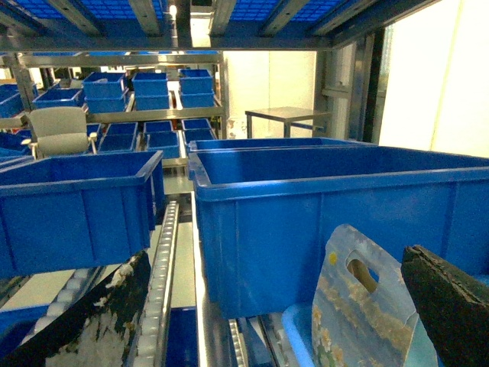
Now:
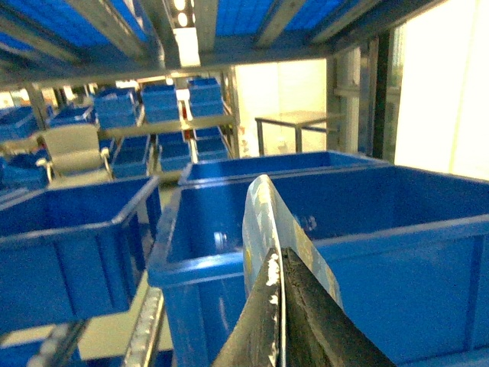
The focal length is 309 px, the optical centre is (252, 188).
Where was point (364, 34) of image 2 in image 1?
[362, 29]
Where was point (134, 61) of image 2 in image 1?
[149, 37]
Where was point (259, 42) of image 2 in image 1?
[267, 29]
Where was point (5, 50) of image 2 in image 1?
[28, 16]
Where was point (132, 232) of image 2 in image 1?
[147, 191]
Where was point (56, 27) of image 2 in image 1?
out of view
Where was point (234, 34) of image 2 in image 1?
[243, 20]
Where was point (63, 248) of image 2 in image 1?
[89, 196]
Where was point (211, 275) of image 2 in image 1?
[250, 193]
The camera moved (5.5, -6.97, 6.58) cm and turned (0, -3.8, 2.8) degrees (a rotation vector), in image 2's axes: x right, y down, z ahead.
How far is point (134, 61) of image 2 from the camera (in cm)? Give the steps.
In image 1: (149, 37)
Lens distortion: small
Corrected for the turn = (149, 37) rotated by (0, 3.8, -2.8) degrees = (164, 45)
Shift in x = 164 - 134 = 30 px
Pixels from centre = 164 - 252 = -88 px
Depth = (focal length * move right - pixels from centre * move ahead) / shift = (309 * 5.5 - (-88) * 6.58) / 30 = (1699.5 - (-579.04)) / 30 = 2278.54 / 30 = 76.0 cm
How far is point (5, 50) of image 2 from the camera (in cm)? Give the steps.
In image 1: (28, 16)
Lens distortion: small
Corrected for the turn = (28, 16) rotated by (0, 3.8, -2.8) degrees = (50, 34)
Shift in x = 50 - 5 = 45 px
Pixels from centre = 50 - 252 = -202 px
Depth = (focal length * move right - pixels from centre * move ahead) / shift = (309 * 5.5 - (-202) * 6.58) / 45 = (1699.5 - (-1329.16)) / 45 = 3028.66 / 45 = 67.3 cm
